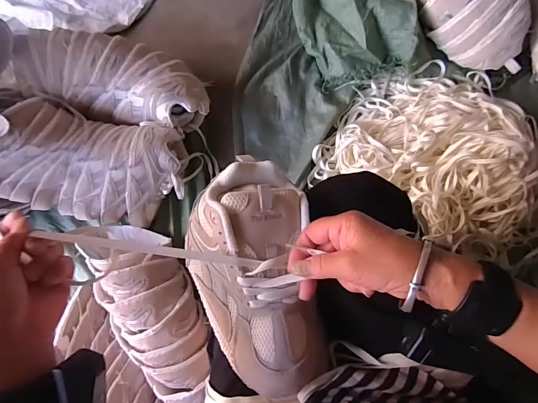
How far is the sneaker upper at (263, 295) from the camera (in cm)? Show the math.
Opposite edges: (239, 156), (272, 400)
True size ≈ 25.7 cm
Apparent size = √((272 − 239)² + (400 − 156)²) = 246 px
Focal length ≈ 350 px
Distance from the camera = focal length × true size / apparent size = 350 × 25.7 / 246 = 36.6 cm
